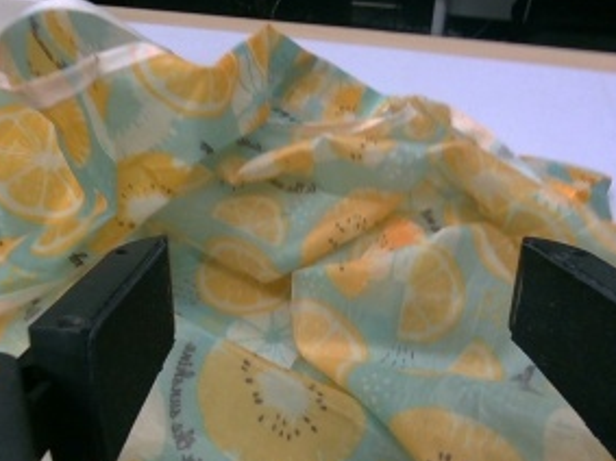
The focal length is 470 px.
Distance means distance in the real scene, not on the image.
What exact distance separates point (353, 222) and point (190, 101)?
0.071 m

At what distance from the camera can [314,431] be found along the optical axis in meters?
0.129

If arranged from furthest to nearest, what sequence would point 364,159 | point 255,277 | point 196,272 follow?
point 196,272 > point 255,277 > point 364,159

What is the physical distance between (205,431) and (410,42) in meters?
0.415

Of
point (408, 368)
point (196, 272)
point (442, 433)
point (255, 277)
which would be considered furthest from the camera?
point (196, 272)

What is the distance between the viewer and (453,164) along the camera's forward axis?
15.1 centimetres

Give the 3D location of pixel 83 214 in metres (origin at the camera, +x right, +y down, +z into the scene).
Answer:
(-0.072, -0.005, 0.150)

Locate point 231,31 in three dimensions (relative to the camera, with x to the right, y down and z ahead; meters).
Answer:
(-0.078, -0.205, 0.484)

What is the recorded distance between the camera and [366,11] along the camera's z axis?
210.3 cm

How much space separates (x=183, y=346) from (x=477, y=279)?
92mm

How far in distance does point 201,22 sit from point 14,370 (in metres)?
0.527

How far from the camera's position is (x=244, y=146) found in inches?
7.56

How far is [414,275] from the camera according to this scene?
0.148 m

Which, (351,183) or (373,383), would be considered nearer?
(373,383)

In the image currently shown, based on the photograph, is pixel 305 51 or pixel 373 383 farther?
pixel 305 51

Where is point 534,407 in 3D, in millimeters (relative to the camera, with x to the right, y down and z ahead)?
(54, 42, 113)

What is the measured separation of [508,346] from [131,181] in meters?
0.137

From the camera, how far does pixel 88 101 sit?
5.79 inches

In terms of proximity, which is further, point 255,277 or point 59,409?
point 255,277

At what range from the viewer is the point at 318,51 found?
430 mm

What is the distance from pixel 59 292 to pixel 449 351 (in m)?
0.129

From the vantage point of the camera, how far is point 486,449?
0.365 feet

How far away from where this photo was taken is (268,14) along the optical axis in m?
1.991
